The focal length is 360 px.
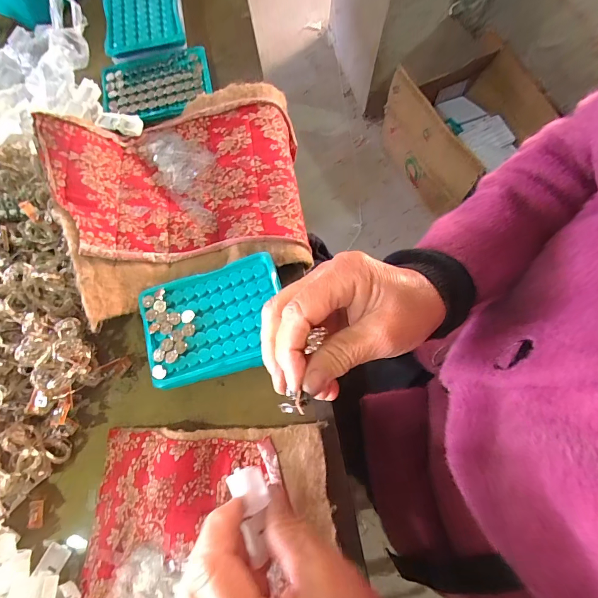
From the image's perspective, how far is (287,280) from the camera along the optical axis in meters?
0.35

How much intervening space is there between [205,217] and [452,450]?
1.029 ft

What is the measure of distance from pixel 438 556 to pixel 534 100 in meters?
1.16

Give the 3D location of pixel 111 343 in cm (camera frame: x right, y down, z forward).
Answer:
(-19.0, 4.5, 33.7)

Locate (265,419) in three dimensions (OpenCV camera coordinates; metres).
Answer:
(-0.032, 0.110, 0.311)

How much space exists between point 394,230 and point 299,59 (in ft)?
2.52

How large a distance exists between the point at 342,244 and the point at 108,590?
1.04m

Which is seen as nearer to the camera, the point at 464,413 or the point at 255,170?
the point at 464,413

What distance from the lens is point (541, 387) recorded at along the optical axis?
228 millimetres

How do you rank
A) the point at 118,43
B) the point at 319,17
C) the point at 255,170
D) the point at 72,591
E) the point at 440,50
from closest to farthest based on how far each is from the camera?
the point at 72,591 → the point at 255,170 → the point at 118,43 → the point at 440,50 → the point at 319,17

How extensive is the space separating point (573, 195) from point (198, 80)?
402 mm

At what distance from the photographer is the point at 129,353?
1.090 ft

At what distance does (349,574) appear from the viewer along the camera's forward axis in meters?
0.18

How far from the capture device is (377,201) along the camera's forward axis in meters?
1.20

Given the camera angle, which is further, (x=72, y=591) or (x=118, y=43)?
(x=118, y=43)

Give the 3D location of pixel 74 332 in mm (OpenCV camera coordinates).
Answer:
(-203, 31, 300)

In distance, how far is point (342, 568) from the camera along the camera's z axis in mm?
180

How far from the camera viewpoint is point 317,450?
0.972 feet

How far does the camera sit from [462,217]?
300 millimetres

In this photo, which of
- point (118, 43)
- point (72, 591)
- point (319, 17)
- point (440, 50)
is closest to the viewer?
point (72, 591)

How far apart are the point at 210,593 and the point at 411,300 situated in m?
0.19

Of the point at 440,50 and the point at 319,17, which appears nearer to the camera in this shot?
the point at 440,50

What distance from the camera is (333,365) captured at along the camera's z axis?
0.724 ft
